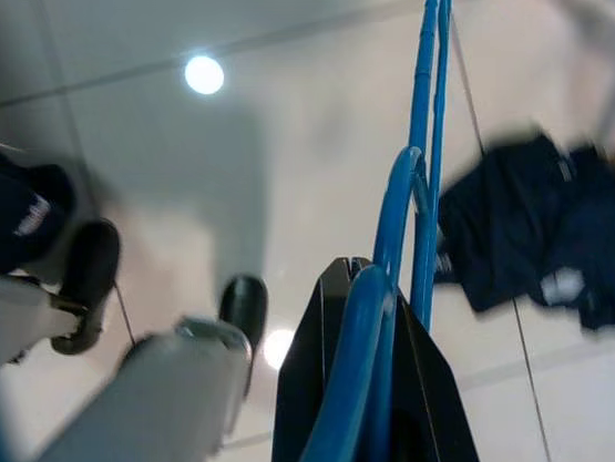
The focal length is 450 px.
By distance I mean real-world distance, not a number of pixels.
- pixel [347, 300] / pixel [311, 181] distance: 59.4 centimetres
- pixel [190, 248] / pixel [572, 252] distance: 55.6 centimetres
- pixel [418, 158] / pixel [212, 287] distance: 60.5 centimetres
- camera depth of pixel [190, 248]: 68.0 centimetres
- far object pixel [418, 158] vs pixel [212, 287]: pixel [212, 287]
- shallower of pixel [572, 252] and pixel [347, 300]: pixel [347, 300]
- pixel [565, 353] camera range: 71.2 centimetres
